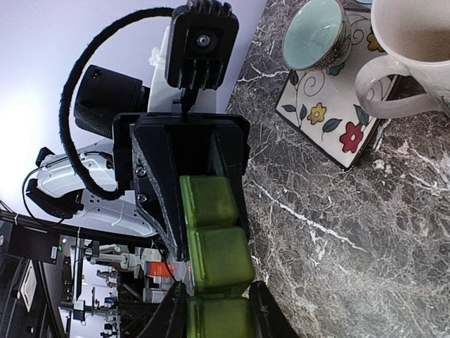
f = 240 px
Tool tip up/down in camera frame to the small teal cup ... up
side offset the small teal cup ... right 0.15 metres
